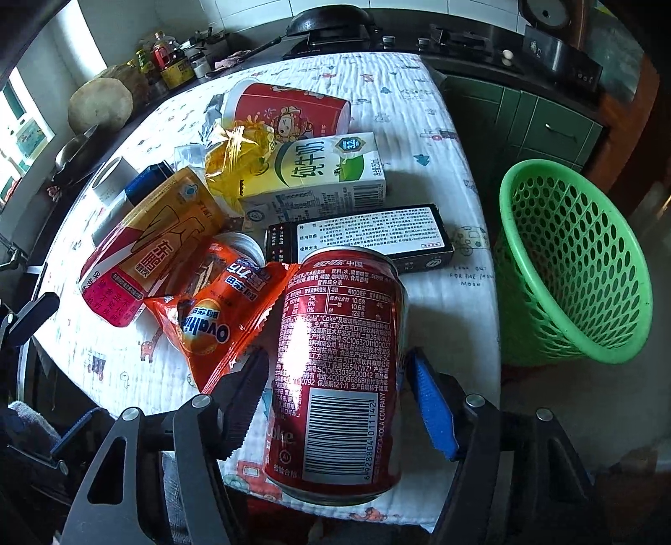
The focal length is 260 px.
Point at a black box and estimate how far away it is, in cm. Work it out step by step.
Pixel: (365, 239)
Endpoints: (290, 251), (447, 235)
Apparent size = √((447 - 290)² + (251 - 235)²) = 158 px
Physical size ≈ 10.5 cm
Depth = focal length × physical size / apparent size = 260 × 10.5 / 158 = 17.3 cm
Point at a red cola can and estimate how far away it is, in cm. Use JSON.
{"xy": [340, 369], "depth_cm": 9.0}
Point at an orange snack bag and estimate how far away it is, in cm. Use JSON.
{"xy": [210, 327], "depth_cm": 11.8}
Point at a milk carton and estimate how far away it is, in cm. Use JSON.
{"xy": [319, 176], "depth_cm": 16.5}
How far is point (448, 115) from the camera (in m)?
0.257
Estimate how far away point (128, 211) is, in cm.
17.5
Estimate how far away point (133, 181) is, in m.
0.179
